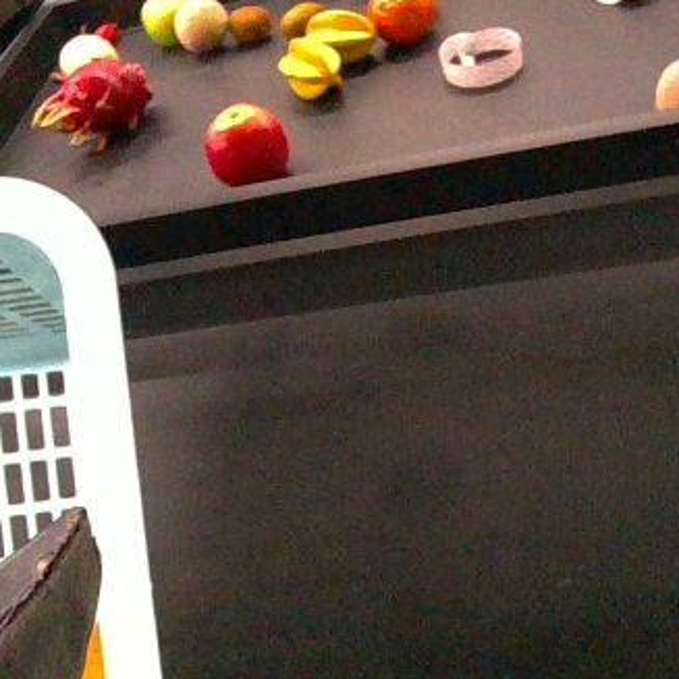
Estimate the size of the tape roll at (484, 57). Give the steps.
Physical size ~ 9.6 cm
Edge pixels: (442, 65), (522, 52)
Apparent size = sqrt((522 - 442)**2 + (65 - 52)**2) = 81 px
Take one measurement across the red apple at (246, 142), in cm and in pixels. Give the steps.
Physical size ~ 8.7 cm
Edge pixels: (207, 149), (285, 136)
Apparent size = sqrt((285 - 207)**2 + (149 - 136)**2) = 79 px
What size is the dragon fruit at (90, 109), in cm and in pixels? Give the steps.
Physical size ~ 12.4 cm
Edge pixels: (73, 145), (115, 61)
Apparent size = sqrt((115 - 73)**2 + (145 - 61)**2) = 94 px
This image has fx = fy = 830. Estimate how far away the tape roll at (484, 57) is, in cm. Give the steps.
Distance from the camera = focal length * physical size / apparent size = 830 * 9.6 / 81 = 98.4 cm
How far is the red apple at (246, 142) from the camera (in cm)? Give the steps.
Distance from the camera = focal length * physical size / apparent size = 830 * 8.7 / 79 = 91.4 cm
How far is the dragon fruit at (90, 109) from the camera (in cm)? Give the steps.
Distance from the camera = focal length * physical size / apparent size = 830 * 12.4 / 94 = 109.5 cm
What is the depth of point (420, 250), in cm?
70.8
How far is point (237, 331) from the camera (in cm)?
76.9
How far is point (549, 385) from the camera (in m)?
0.636
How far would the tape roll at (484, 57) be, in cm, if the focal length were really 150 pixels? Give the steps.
Distance from the camera = focal length * physical size / apparent size = 150 * 9.6 / 81 = 17.8 cm
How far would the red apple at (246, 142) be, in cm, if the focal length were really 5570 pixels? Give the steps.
Distance from the camera = focal length * physical size / apparent size = 5570 * 8.7 / 79 = 613.4 cm
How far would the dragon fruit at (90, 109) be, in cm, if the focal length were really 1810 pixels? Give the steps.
Distance from the camera = focal length * physical size / apparent size = 1810 * 12.4 / 94 = 238.8 cm
